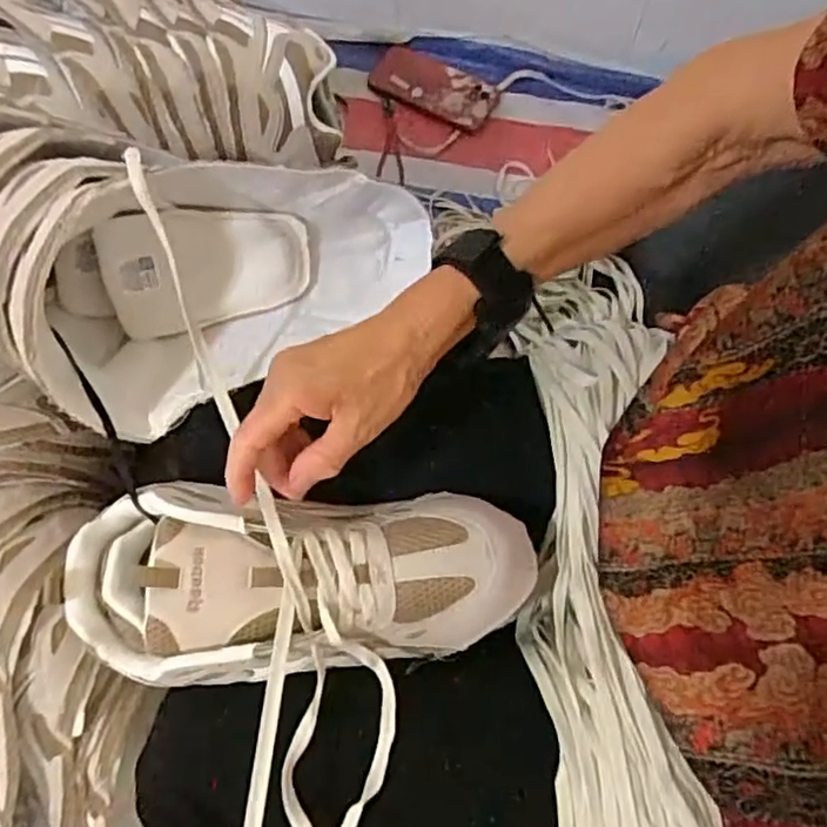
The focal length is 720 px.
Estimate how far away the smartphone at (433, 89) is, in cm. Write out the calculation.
Edge pixels: (377, 62), (491, 112)
Actual size across the line of sight ≈ 16.0 cm
Size in the image = √((491 − 377)² + (112 − 62)²) = 124 px
Depth = focal length × actual size ÷ size in the image = 720 × 16.0 ÷ 124 = 92.9 cm
